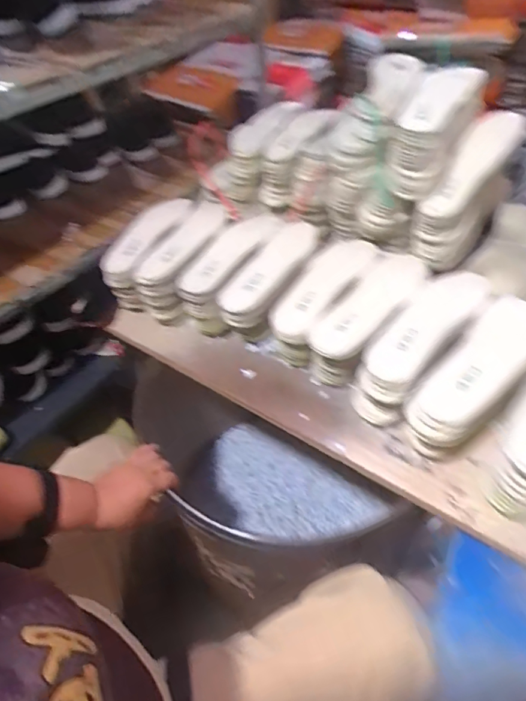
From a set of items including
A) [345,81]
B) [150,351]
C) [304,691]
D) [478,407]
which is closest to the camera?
[304,691]

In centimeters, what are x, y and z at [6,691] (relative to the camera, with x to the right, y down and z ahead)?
(-12.8, 17.0, 22.0)

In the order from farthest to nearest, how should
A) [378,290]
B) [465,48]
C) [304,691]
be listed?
[465,48] → [378,290] → [304,691]

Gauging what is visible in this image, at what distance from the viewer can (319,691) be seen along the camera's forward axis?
0.430m

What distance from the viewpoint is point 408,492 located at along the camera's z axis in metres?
0.583

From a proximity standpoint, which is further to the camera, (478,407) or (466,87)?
(466,87)

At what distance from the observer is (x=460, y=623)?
0.521 m

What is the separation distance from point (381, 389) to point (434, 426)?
0.081 meters

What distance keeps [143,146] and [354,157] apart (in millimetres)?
607

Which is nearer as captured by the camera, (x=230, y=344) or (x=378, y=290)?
(x=378, y=290)

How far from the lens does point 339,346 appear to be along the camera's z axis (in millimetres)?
632

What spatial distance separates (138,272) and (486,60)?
0.907m

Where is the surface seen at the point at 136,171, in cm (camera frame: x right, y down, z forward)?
(-31.7, -44.8, 110.3)

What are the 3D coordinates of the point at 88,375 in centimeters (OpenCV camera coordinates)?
(-40.1, 5.7, 101.5)

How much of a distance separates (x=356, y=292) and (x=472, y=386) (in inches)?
8.83

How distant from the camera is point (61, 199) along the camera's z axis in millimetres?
1016

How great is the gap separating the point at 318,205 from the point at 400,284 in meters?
0.249

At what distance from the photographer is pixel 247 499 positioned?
3.218ft

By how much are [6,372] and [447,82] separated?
97.4cm

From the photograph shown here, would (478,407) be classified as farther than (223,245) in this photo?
No

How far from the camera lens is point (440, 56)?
995 mm

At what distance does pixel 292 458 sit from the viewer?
115.4cm

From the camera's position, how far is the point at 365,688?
43.0 centimetres
